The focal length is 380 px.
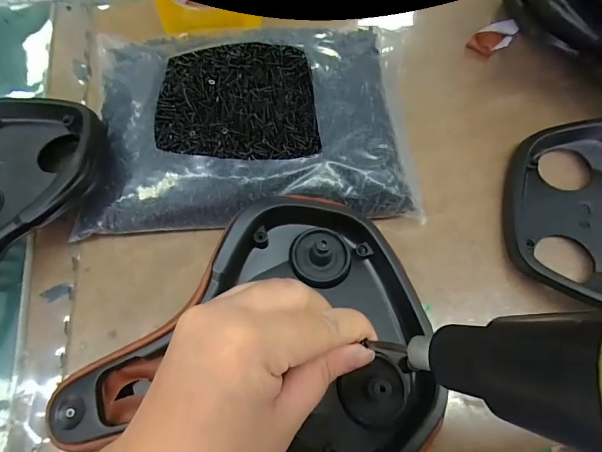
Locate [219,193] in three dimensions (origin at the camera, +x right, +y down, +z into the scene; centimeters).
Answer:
(-6.6, -2.6, 30.0)

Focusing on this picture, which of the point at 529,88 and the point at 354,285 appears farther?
the point at 529,88

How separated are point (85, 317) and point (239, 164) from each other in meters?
0.174

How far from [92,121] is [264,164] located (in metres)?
0.146

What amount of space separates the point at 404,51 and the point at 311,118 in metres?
0.151

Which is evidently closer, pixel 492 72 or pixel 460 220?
pixel 460 220

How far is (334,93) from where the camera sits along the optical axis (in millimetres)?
329

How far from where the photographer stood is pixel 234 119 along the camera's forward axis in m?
0.321

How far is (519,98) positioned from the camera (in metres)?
0.390

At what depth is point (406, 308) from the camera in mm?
254

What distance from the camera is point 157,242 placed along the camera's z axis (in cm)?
32.1

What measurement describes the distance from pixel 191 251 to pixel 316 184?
0.394 feet

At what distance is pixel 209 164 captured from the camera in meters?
0.299

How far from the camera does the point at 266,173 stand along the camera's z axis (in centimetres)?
30.2

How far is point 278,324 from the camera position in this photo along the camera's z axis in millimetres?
149

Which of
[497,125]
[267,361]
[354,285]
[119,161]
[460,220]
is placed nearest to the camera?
[267,361]

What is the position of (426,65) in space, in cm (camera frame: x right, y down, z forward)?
(12.7, -16.3, 39.6)

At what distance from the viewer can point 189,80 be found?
32.9 centimetres

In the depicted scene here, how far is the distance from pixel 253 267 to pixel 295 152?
0.340 ft

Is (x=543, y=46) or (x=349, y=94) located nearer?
(x=349, y=94)

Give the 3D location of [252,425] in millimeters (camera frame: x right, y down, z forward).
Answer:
(-18, 74, 139)

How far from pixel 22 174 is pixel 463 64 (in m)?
0.427

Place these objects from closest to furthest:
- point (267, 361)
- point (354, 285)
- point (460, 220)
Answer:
1. point (267, 361)
2. point (354, 285)
3. point (460, 220)
